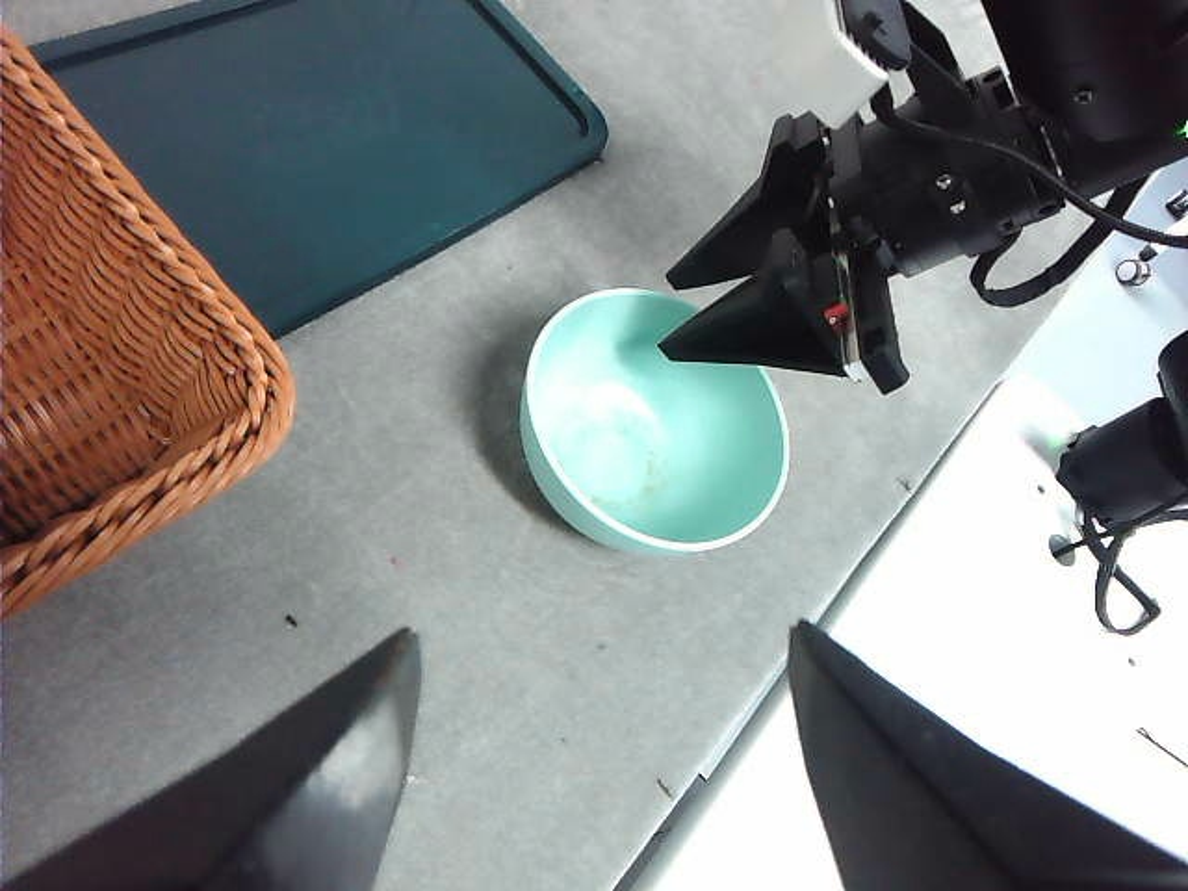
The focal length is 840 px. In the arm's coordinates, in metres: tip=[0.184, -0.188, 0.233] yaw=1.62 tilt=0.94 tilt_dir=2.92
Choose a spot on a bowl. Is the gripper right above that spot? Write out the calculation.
Bowl: at (654, 437)
Spot straight below the gripper: (406, 826)
Error right in the image ≈ 0.098 m
Error up in the image ≈ 0.174 m
Image right, in the arm's axes = (cos(yaw), sin(yaw)) = (cos(1.62), sin(1.62)) = (-0.049, 0.999)
Image up, in the arm's axes = (-sin(yaw), cos(yaw)) = (-0.999, -0.049)
Move = error right · image right + error up · image up = 0.098 · (-0.049, 0.999) + 0.174 · (-0.999, -0.049) = (-0.179, 0.089) m
Target = tip + move = (0.184, -0.188) + (-0.179, 0.089) = (0.005, -0.099) m
Length of the move = √((-0.179)² + 0.089²) = 0.200 m
Lined up (within 0.02 m)? 0.200 ≥ 0.02, so no
